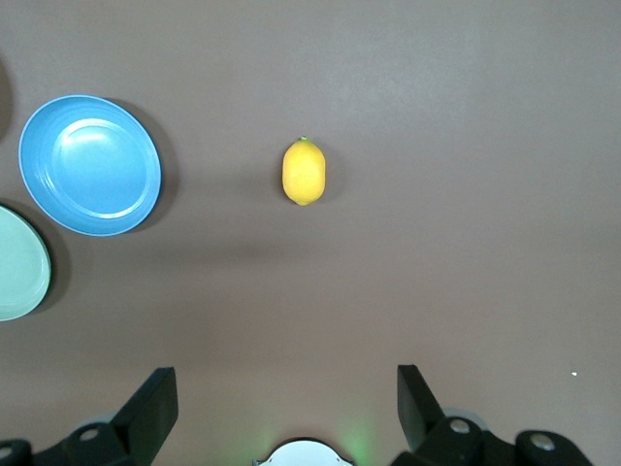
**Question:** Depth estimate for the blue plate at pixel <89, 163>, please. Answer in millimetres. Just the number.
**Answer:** 553

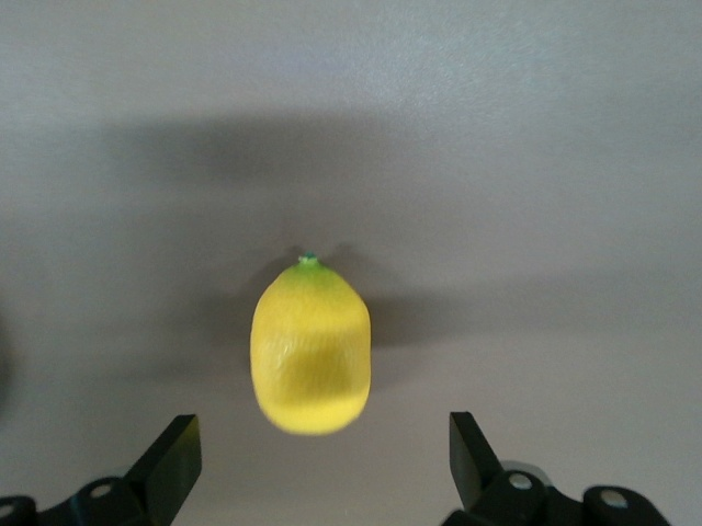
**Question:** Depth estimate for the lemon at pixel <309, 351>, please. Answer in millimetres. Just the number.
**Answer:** 201

